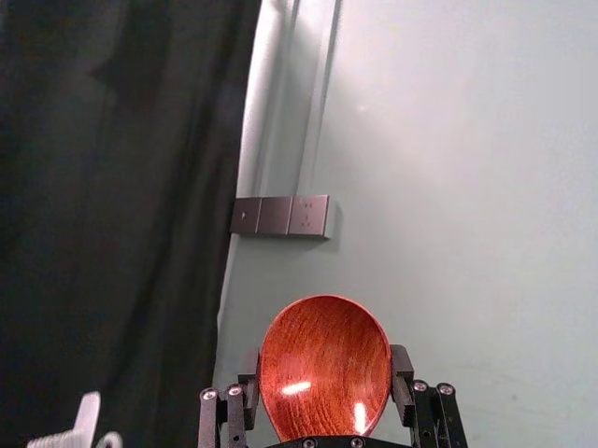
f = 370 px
In this image, the depth of the surface at (x=496, y=393) is roughly 548 mm.
The surface at (x=419, y=64) sits 739 mm from the camera.
The 3D distance between the surface at (x=36, y=387) and the surface at (x=452, y=273) comes to 768 mm.
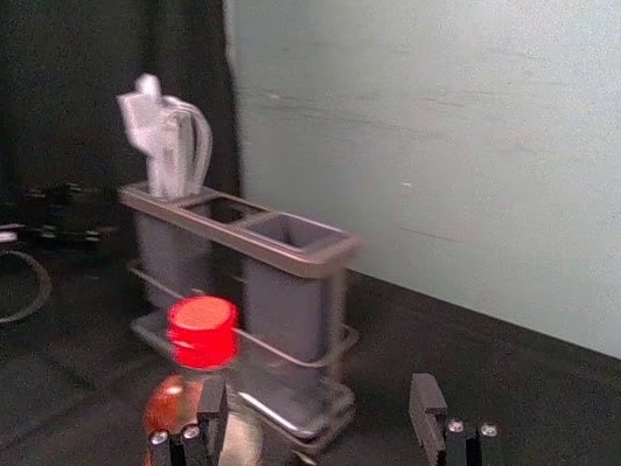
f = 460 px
In this image, the depth of the surface at (x=182, y=355) is roughly 207 mm.
The surface at (x=253, y=244) sits 317 mm from the camera.
The 3D distance between the surface at (x=390, y=454) and the surface at (x=62, y=382) comes to 295 mm.
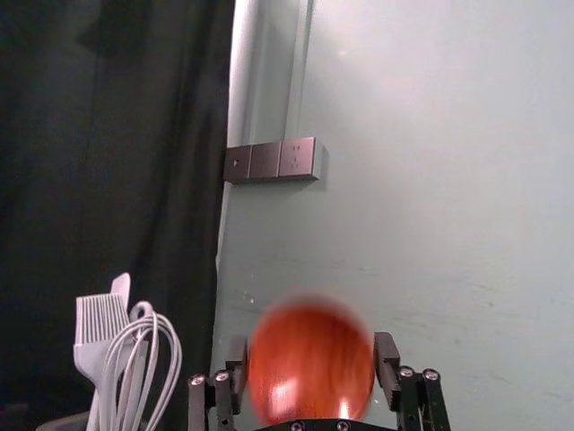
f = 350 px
In this image, the depth of the surface at (x=79, y=255) is roughly 718 mm.
The surface at (x=482, y=297) sits 579 mm from the camera.
The 3D distance between the surface at (x=515, y=109) and the surface at (x=482, y=297) comes to 320 mm.
